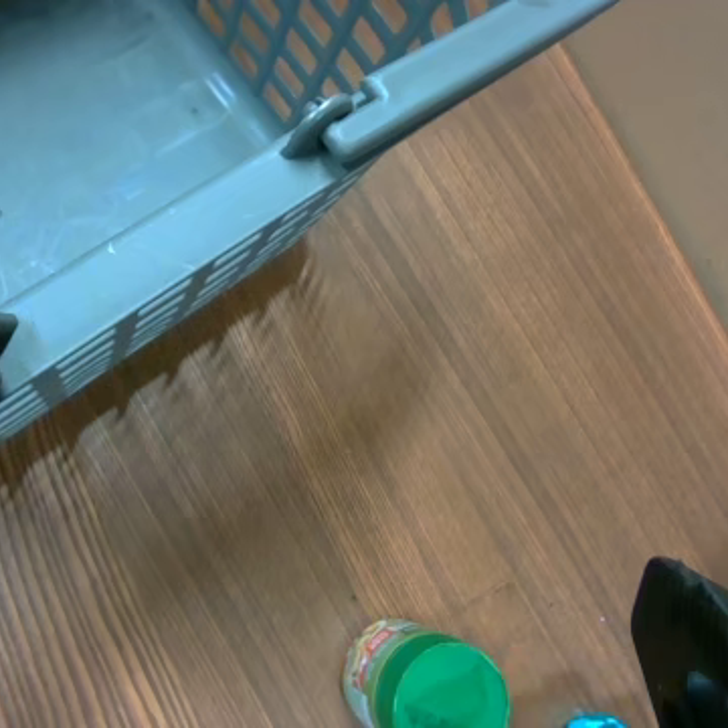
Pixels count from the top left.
Q: To get to the green lid at pixel <453, 694> in this view, which way must the grey plastic basket at pixel <31, 168> slide, left or right?
A. right
B. left
A: A
Q: Which is it in the photo: is the green lid at pixel <453, 694> up or down from the grey plastic basket at pixel <31, 168>?
A. down
B. up
A: A
